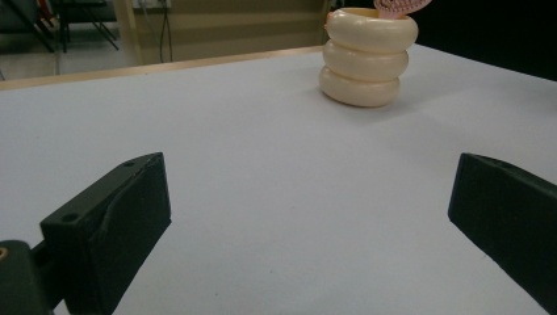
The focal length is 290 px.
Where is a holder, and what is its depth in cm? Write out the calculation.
Location: (368, 58)
Opposite edges: (323, 49), (407, 65)
Apparent size = √((407 − 323)² + (65 − 49)²) = 86 px
Real size ≈ 10.0 cm
Depth = focal length × real size / apparent size = 290 × 10.0 / 86 = 33.7 cm
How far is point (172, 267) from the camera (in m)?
0.162
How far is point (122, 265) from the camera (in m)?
0.069
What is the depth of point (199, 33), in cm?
148.5
